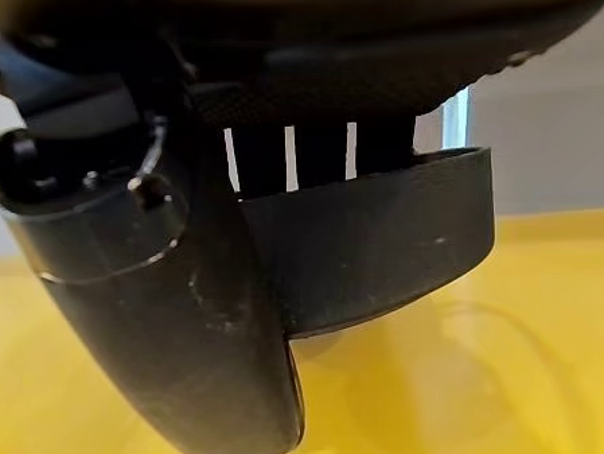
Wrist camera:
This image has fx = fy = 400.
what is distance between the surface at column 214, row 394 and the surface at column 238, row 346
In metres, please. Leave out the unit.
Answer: 0.009
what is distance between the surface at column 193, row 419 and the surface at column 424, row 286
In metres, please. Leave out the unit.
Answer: 0.054
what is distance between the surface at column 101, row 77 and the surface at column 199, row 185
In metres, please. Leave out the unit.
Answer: 0.017
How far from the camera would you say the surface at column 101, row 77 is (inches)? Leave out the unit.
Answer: 2.0
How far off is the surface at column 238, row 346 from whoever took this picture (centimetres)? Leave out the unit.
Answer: 6.3
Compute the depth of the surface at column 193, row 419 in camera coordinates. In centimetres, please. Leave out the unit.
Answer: 6.7
